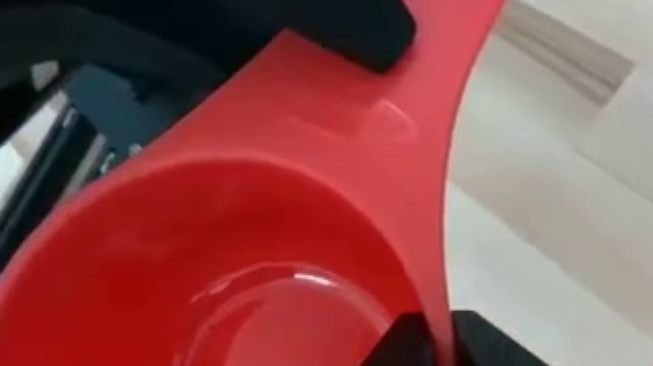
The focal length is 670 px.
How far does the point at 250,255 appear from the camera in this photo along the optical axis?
0.434 feet

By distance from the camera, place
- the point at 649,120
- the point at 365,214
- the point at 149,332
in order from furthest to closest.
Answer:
the point at 649,120, the point at 149,332, the point at 365,214

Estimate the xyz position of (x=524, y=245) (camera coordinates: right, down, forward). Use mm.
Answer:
(88, 28, 290)

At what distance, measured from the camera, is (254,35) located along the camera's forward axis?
5.59 inches

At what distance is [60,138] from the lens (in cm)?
46.3

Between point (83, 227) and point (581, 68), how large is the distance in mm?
244

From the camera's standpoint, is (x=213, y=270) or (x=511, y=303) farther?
(x=511, y=303)

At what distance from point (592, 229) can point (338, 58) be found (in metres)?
0.18

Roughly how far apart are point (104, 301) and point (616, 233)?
21.6 cm

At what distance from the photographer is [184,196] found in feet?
0.39

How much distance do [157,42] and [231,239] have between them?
0.05m

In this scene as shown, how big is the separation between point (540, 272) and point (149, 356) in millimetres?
198

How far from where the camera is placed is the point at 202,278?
133mm

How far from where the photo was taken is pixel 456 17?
0.14 m

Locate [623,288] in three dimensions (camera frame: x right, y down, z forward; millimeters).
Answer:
(121, 43, 260)

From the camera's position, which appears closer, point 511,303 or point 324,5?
point 324,5

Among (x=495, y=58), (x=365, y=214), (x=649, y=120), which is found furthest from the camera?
(x=495, y=58)

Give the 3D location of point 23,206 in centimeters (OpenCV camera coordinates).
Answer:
(-20.7, 1.7, 47.4)

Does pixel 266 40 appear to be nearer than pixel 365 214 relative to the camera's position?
No

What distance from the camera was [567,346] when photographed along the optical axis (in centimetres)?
26.8

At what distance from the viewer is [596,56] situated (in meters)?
0.29

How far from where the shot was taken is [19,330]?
0.11 m
